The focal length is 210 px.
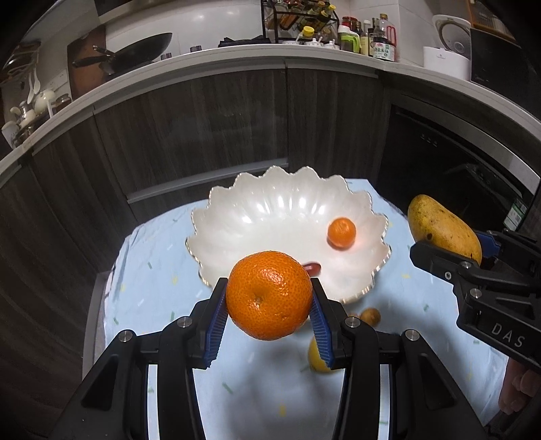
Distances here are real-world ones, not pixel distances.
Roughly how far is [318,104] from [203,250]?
57.1 cm

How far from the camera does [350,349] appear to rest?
0.209ft

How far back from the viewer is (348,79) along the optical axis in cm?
51.1

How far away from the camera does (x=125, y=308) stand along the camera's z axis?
9.47 inches

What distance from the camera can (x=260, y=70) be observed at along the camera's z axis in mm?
451

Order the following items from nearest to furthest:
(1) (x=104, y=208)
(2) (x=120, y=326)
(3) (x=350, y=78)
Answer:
(2) (x=120, y=326), (3) (x=350, y=78), (1) (x=104, y=208)

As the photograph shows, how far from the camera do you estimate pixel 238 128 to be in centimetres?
56.1

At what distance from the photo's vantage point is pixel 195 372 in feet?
0.622

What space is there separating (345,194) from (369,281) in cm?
18.2

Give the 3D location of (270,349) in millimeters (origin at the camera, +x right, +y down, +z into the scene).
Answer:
(3, 138, 214)

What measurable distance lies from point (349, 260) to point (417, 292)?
0.397ft

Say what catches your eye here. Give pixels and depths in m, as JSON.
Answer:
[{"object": "small orange tangerine", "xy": [342, 233], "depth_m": 0.291}, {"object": "pale blue speckled cloth", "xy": [152, 271], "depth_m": 0.295}, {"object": "dark red oblong fruit", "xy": [313, 267], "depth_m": 0.271}, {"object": "small brown round fruit", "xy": [370, 315], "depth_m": 0.212}, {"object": "white scalloped ceramic bowl", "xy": [271, 210], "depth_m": 0.377}]

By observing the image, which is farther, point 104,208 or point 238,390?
point 104,208

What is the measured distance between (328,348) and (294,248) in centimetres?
25.3

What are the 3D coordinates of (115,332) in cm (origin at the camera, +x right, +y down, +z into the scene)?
(-21.6, 14.3, 20.9)

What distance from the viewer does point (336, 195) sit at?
348 millimetres

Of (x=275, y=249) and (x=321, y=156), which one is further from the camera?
(x=321, y=156)

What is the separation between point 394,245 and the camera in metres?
0.304
